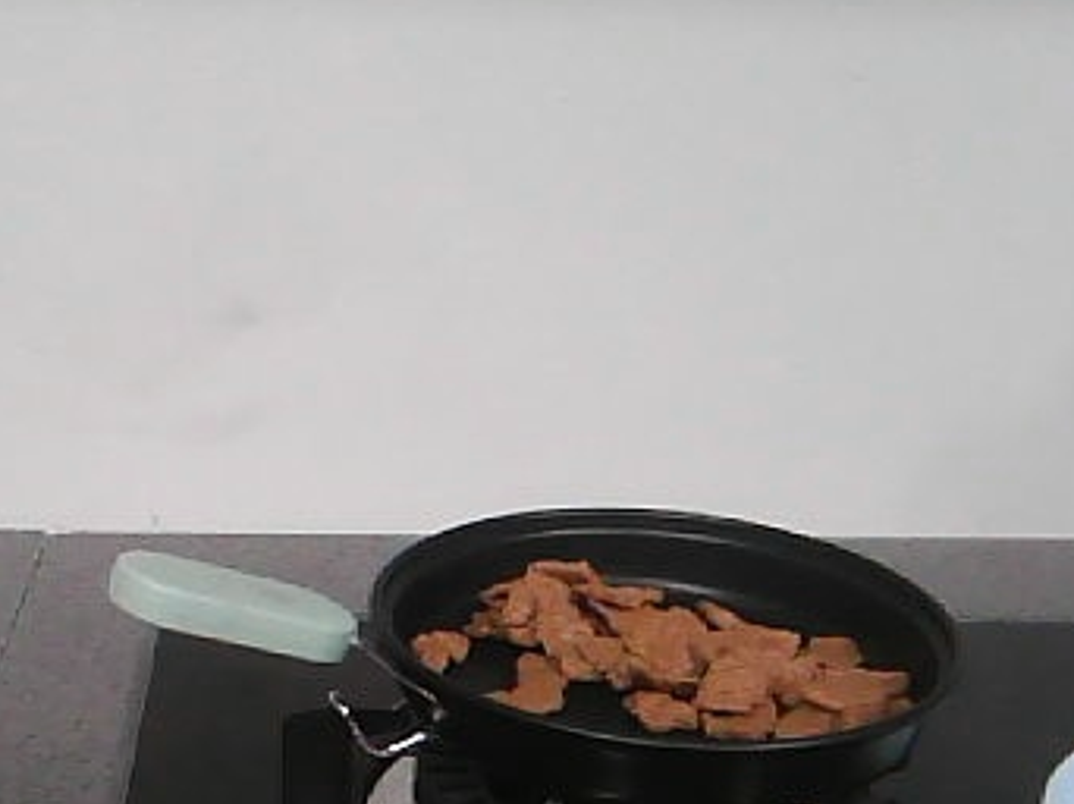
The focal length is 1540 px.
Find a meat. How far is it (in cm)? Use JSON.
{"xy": [714, 670], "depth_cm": 42.7}
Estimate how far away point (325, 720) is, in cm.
42.3
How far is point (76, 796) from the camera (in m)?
0.515
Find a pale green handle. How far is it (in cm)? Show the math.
Pixel: (174, 592)
Endpoints: (112, 579), (357, 636)
Size in pixels = √((357 - 112)² + (636 - 579)²) = 252 px
Real size ≈ 6.4 cm
Depth = focal length × real size / size in pixels = 1540 × 6.4 / 252 = 39.1 cm
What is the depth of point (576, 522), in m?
0.515
